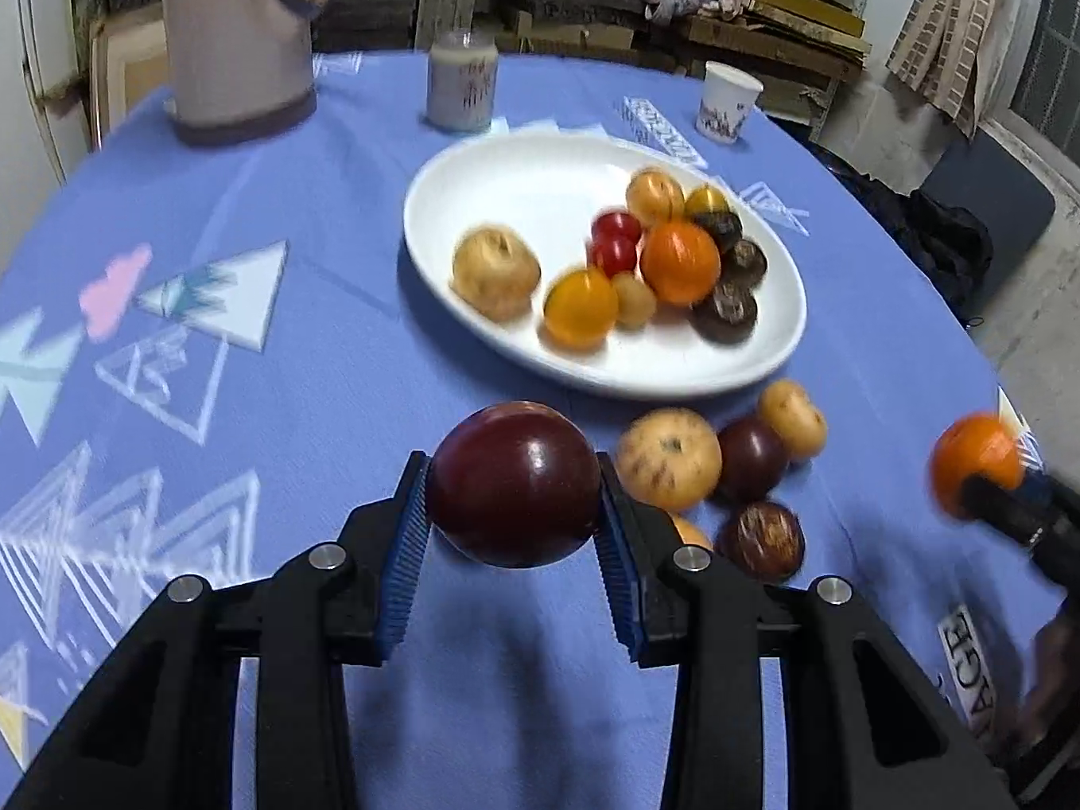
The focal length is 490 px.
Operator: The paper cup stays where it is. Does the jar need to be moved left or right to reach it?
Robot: right
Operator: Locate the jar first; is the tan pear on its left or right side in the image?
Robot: right
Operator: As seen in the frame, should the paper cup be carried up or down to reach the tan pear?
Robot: down
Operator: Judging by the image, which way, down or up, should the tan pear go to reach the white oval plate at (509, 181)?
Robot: up
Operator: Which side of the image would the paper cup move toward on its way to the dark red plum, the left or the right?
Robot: left
